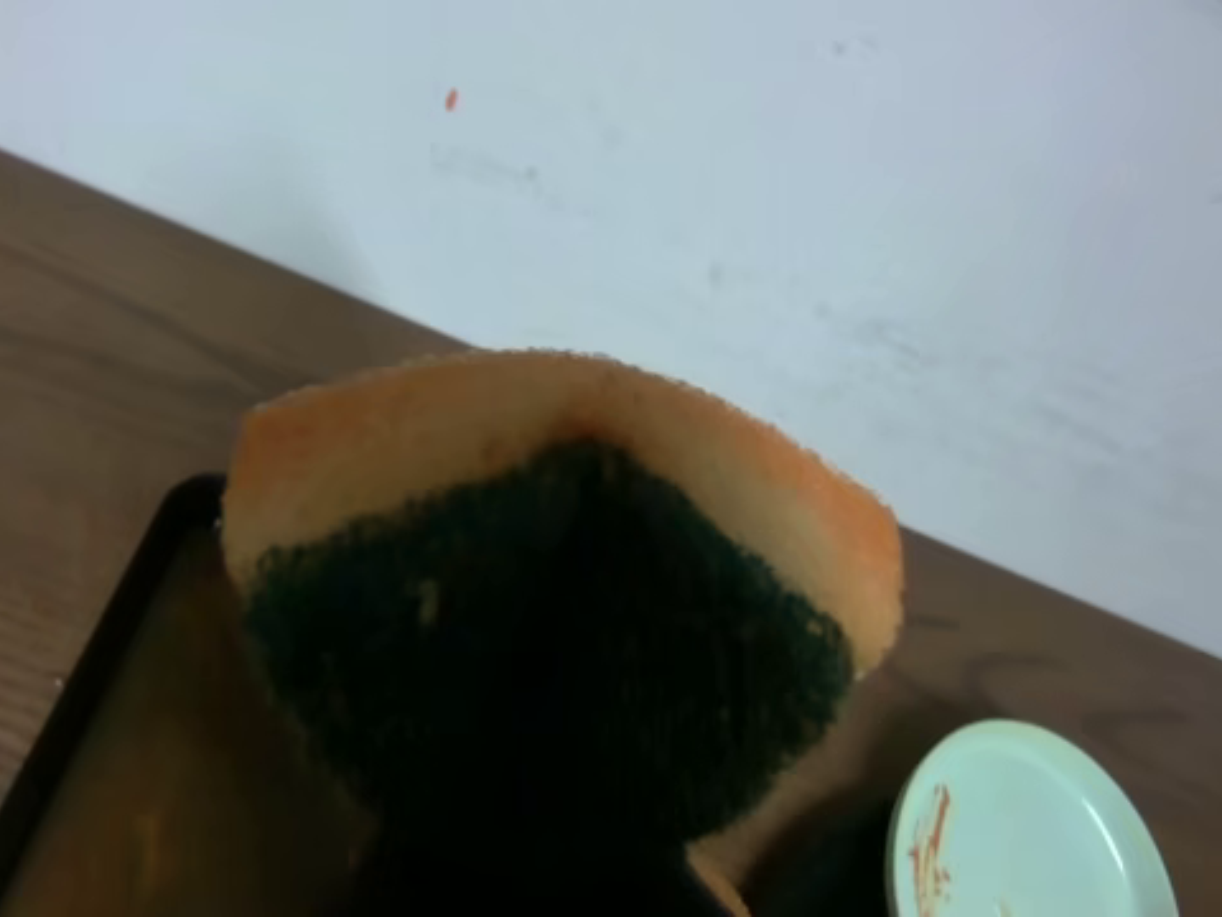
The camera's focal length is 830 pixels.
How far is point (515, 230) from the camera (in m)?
0.49
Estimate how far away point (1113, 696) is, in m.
0.59
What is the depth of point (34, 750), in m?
0.36
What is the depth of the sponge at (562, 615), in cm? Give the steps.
Real span: about 4.0 cm
Edges: (562, 355), (562, 849)
Span in pixels = 849 - 355 = 494 px
Depth = focal length * real span / span in pixels = 830 * 4.0 / 494 = 6.7 cm
